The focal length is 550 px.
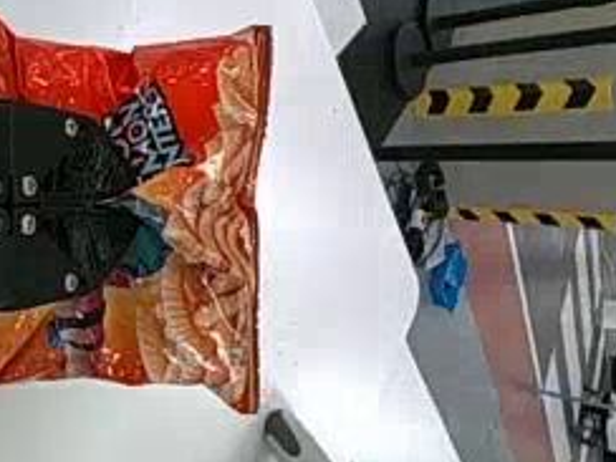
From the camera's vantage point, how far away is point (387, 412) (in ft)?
2.610

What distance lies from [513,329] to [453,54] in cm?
274.0

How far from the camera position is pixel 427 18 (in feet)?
8.122

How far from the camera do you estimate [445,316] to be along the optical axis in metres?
2.979

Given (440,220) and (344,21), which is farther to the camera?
(440,220)

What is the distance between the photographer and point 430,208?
8.302 ft

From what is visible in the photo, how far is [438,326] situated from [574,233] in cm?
408.9

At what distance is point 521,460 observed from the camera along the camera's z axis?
15.482 ft

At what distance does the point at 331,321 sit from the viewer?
1.851ft

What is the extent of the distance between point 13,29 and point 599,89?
217.1cm

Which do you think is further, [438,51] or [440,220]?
[440,220]

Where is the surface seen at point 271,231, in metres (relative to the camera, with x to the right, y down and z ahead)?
(-0.032, 0.000, 0.473)

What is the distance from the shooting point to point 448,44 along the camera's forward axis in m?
2.712

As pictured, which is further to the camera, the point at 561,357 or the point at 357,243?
the point at 561,357

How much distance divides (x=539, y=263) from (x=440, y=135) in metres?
2.867

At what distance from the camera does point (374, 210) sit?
620mm

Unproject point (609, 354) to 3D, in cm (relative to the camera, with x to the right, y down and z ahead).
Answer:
(521.7, 213.9, 952.8)

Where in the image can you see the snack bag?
(210, 334)
